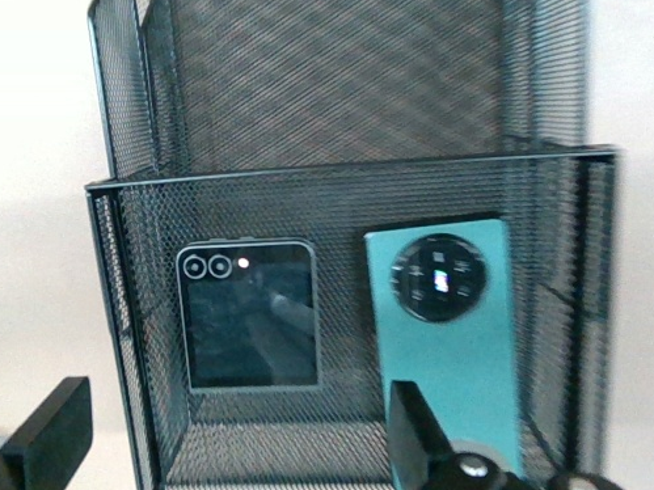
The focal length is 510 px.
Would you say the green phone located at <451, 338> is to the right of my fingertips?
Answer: yes
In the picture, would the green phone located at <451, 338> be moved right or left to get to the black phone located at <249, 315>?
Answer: left
